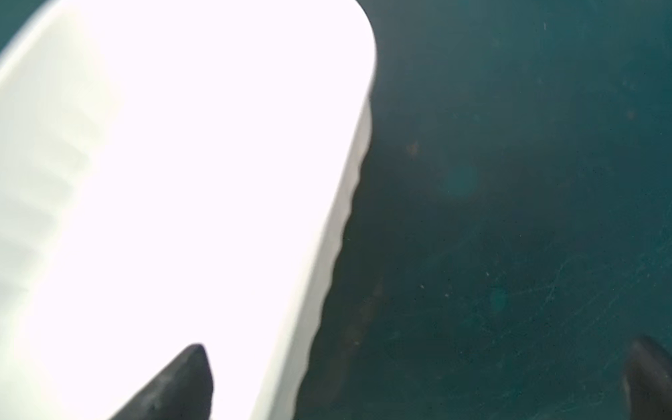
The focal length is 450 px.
camera to point 517,131 distance pls Answer: 0.217 m
Report the depth value at point 345,328. Answer: 0.207 m
Is point 572,33 more distant from the camera than 0.1 m? Answer yes or no. Answer: yes
What distance is point 229,124 from the camera at? Answer: 0.251 m
Find the depth of point 72,333. Answer: 0.232 m
Distance of point 209,0 from the lens? Answer: 0.224 m
